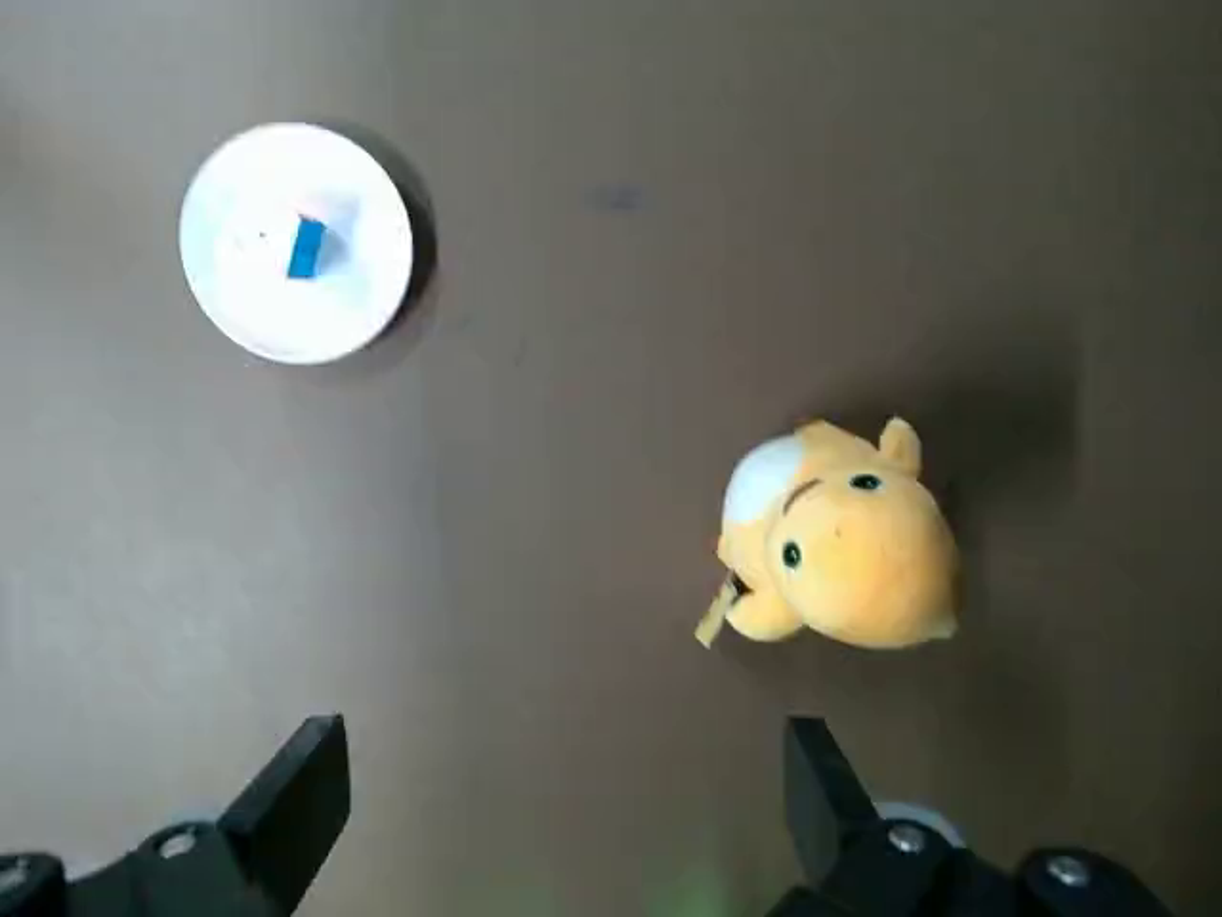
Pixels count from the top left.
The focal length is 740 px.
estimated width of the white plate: 19.2 centimetres.
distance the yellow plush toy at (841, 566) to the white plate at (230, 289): 51.4 centimetres.
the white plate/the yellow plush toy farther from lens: The white plate.
